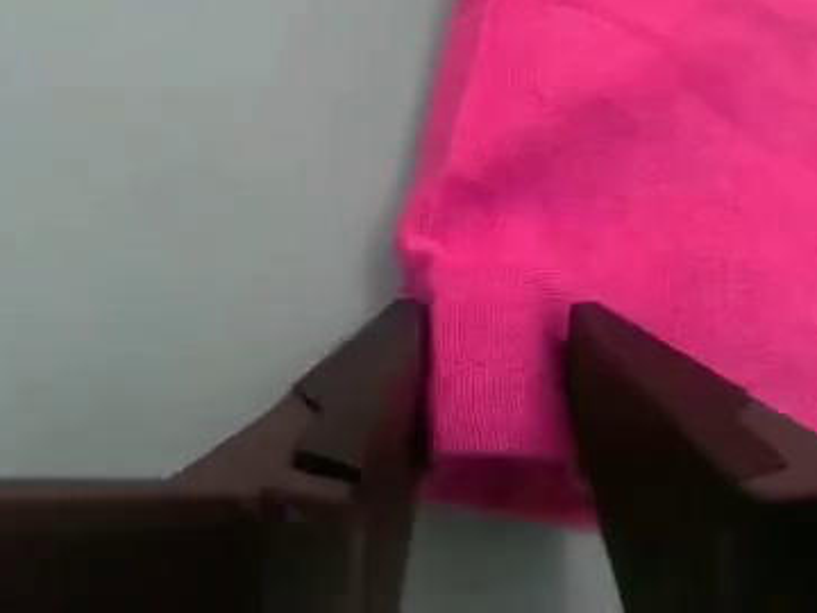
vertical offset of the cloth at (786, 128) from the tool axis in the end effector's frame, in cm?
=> up 2.1 centimetres
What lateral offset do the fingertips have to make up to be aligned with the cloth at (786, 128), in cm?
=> right 5.9 centimetres
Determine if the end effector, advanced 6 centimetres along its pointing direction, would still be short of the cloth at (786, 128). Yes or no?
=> no
